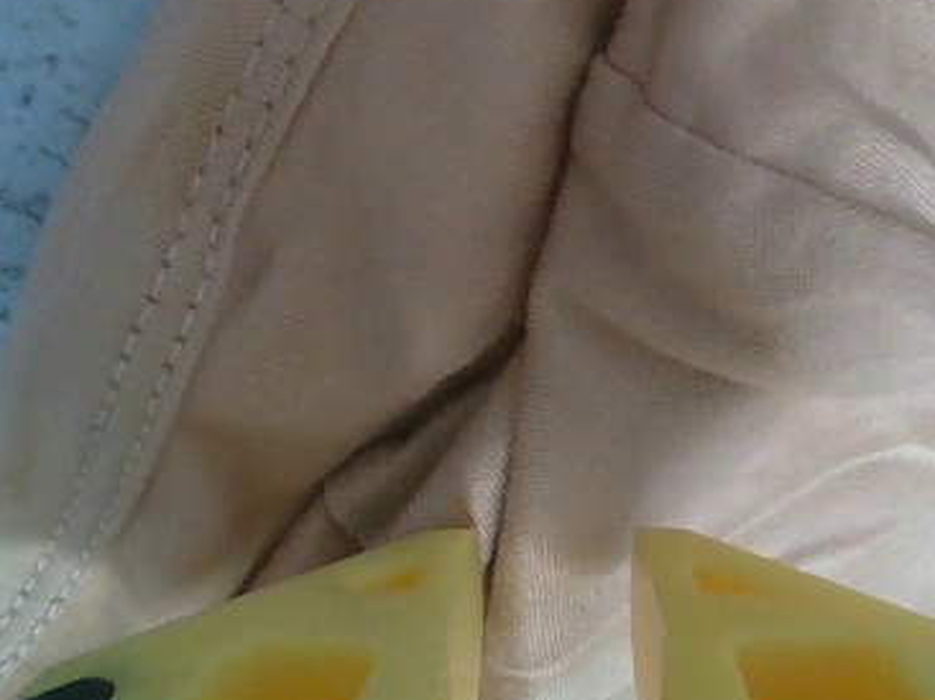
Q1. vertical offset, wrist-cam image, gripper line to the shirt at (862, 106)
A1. 4.0 centimetres up

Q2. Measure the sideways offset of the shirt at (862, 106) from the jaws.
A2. 2.8 centimetres to the right

